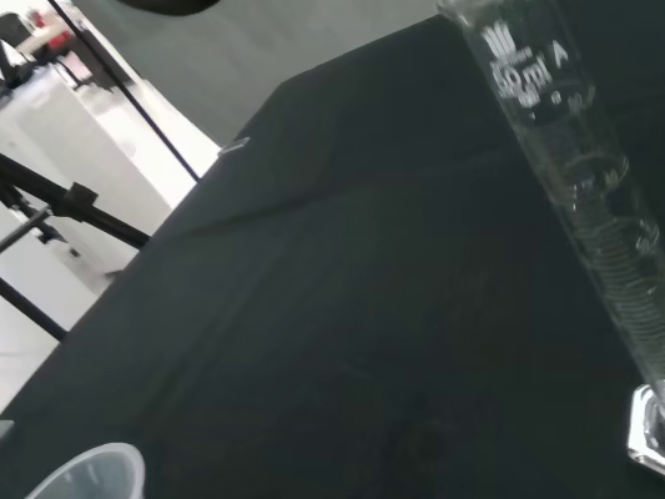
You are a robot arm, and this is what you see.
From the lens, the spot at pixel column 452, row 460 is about 36.4 cm away.
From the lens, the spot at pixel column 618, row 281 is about 26.3 cm away.
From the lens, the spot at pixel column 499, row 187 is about 52.6 cm away.
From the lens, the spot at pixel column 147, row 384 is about 59.7 cm away.
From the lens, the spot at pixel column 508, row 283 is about 44.2 cm away.
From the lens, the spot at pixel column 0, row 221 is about 277.9 cm away.
